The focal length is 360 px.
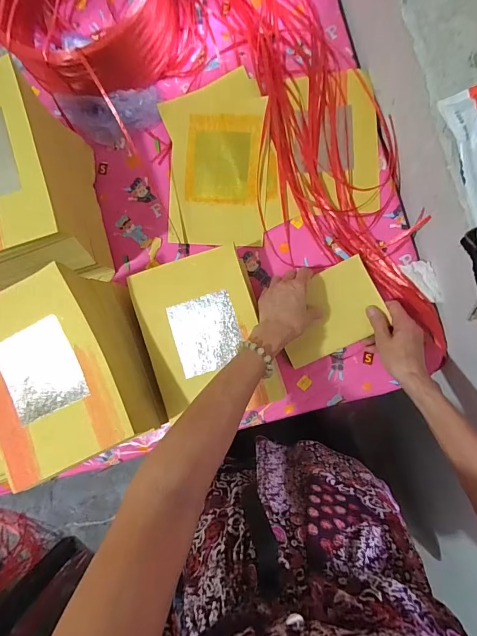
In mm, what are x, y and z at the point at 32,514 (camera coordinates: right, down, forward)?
(-783, 747, 1386)

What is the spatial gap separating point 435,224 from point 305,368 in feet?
0.92

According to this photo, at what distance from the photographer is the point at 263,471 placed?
20.71 inches

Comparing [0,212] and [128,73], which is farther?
[128,73]

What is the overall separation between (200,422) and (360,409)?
93.7 centimetres

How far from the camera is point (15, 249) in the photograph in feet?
1.40

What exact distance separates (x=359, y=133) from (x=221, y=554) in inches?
24.32

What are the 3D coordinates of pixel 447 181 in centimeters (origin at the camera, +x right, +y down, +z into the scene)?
(26.0, -17.0, 45.3)

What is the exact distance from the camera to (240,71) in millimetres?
587

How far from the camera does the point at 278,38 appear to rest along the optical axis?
0.58 metres

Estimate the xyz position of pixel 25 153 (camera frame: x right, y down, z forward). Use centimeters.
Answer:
(-25.1, -19.4, 43.0)

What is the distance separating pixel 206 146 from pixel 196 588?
61.2 cm

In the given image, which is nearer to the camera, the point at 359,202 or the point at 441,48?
the point at 441,48

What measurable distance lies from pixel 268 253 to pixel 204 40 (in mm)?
368

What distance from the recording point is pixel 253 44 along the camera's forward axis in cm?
57.4

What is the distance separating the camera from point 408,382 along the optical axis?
46.4 centimetres

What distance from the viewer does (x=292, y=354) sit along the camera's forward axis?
559 millimetres

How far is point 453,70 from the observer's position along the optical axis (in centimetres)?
43.7

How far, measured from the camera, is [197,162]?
0.60 metres

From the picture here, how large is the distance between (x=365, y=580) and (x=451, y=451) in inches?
6.90

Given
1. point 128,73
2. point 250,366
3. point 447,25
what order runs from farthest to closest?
point 128,73 > point 447,25 > point 250,366

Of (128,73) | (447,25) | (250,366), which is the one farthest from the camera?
(128,73)
